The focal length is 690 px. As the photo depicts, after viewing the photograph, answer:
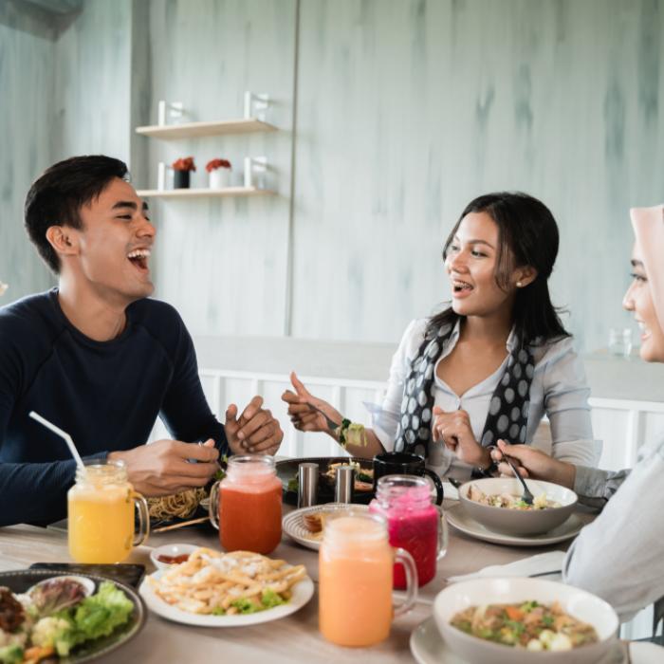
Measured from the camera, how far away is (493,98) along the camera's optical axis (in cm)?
427

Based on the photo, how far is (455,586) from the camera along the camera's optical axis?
866mm

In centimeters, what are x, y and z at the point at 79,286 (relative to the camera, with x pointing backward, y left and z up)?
(-178, 65, 12)

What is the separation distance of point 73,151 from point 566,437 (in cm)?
439

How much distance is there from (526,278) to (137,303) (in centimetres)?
115

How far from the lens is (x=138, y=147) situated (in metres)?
4.98

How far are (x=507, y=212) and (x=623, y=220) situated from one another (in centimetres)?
236

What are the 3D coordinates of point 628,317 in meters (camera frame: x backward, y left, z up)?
(-4.06, -1.75, 0.09)

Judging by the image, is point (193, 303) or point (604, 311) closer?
point (604, 311)

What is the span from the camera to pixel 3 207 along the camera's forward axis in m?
4.83

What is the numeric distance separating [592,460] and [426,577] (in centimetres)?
95

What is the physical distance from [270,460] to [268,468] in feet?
0.04

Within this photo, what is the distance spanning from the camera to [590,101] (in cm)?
407

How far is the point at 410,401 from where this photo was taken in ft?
6.82

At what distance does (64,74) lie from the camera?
5.11 m

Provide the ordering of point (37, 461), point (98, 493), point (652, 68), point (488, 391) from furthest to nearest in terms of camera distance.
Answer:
point (652, 68) > point (488, 391) > point (37, 461) > point (98, 493)

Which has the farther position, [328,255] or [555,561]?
[328,255]

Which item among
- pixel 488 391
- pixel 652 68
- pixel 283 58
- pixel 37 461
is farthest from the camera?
pixel 283 58

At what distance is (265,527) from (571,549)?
482mm

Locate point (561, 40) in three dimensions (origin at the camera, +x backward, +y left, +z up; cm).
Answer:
(-411, -137, 174)

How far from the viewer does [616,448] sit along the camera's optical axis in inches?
95.7

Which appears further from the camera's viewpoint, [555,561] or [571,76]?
[571,76]

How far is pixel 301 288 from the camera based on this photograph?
4789 millimetres
